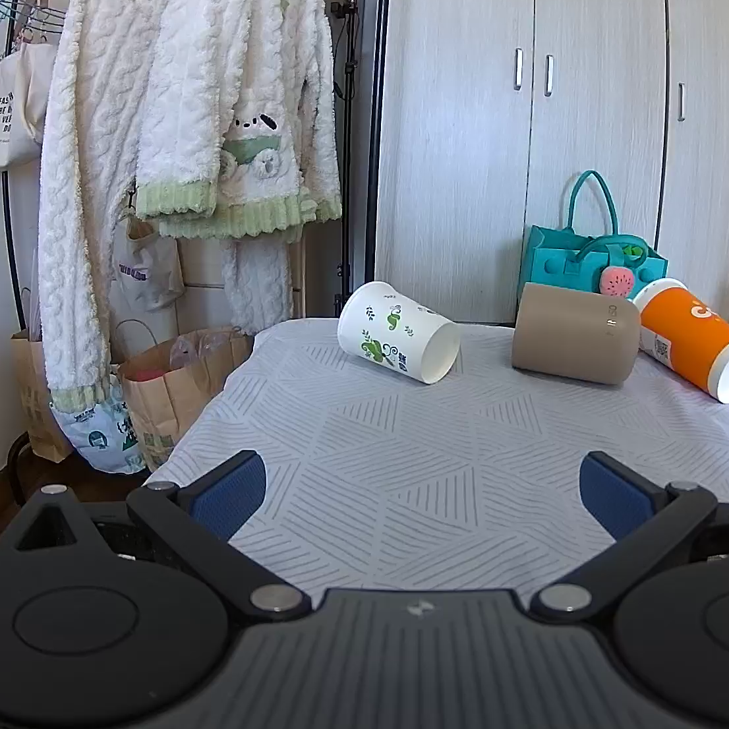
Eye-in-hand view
If the picture were flipped upside down, would the orange paper cup at (683, 333) be below the grey wardrobe at (541, 59)?
No
Would pulling the tan cup at (570, 333) toward the orange paper cup at (683, 333) mean dragging it to the right in the image?
Yes
Suppose the image is rotated so its right edge becomes the top edge. Would the tan cup at (570, 333) be below or above the orange paper cup at (683, 333)?
Below
In pixel coordinates with the origin at the top-left and y increasing downward, which has the smaller y value: the teal handbag at (559, 259) or the grey wardrobe at (541, 59)?
The grey wardrobe
